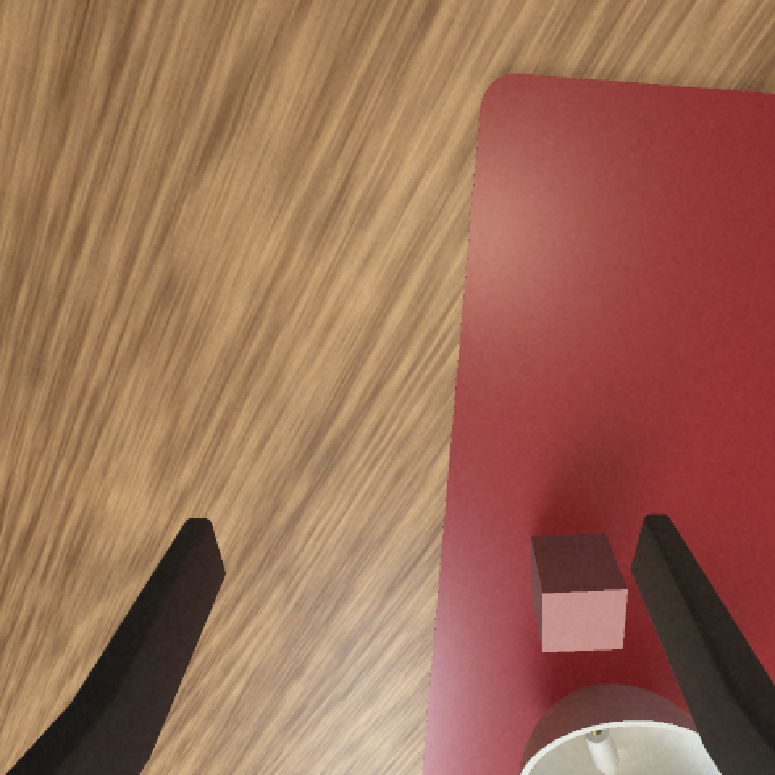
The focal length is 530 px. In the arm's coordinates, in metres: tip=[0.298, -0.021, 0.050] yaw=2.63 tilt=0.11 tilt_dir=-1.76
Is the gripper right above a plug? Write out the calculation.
Plug: at (603, 751)
Where the gripper would land: (438, 357)
Offset right in the picture ≈ 0.072 m
Offset up in the picture ≈ -0.174 m
Picture right, in the arm's axes = (cos(yaw), sin(yaw)) = (cos(2.63), sin(2.63)) = (-0.872, 0.490)
Picture up, in the arm's axes = (-sin(yaw), cos(yaw)) = (-0.490, -0.872)
Move = offset right · picture right + offset up · picture up = 0.072 · (-0.872, 0.490) + (-0.174) · (-0.490, -0.872) = (0.022, 0.187) m
New position = tip + move = (0.298, -0.021) + (0.022, 0.187) = (0.320, 0.166) m
Length of the move = √(0.022² + 0.187²) = 0.188 m
Lined up (within 0.02 m)? 0.188 ≥ 0.02, so no
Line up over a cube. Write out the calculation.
Cube: at (577, 593)
Where the gripper would land: (438, 357)
Offset right in the picture ≈ 0.047 m
Offset up in the picture ≈ -0.072 m
Picture right, in the arm's axes = (cos(yaw), sin(yaw)) = (cos(2.63), sin(2.63)) = (-0.872, 0.490)
Picture up, in the arm's axes = (-sin(yaw), cos(yaw)) = (-0.490, -0.872)
Move = offset right · picture right + offset up · picture up = 0.047 · (-0.872, 0.490) + (-0.072) · (-0.490, -0.872) = (-0.006, 0.086) m
New position = tip + move = (0.298, -0.021) + (-0.006, 0.086) = (0.292, 0.065) m
Length of the move = √((-0.006)² + 0.086²) = 0.086 m
Lined up already (within 0.02 m)? 0.086 ≥ 0.02, so no
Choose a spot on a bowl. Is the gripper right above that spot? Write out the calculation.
Bowl: at (632, 743)
Where the gripper would land: (438, 357)
Offset right in the picture ≈ 0.090 m
Offset up in the picture ≈ -0.188 m
Picture right, in the arm's axes = (cos(yaw), sin(yaw)) = (cos(2.63), sin(2.63)) = (-0.872, 0.490)
Picture up, in the arm's axes = (-sin(yaw), cos(yaw)) = (-0.490, -0.872)
Move = offset right · picture right + offset up · picture up = 0.090 · (-0.872, 0.490) + (-0.188) · (-0.490, -0.872) = (0.014, 0.208) m
New position = tip + move = (0.298, -0.021) + (0.014, 0.208) = (0.312, 0.187) m
Length of the move = √(0.014² + 0.208²) = 0.208 m
Lined up (within 0.02 m)? 0.208 ≥ 0.02, so no
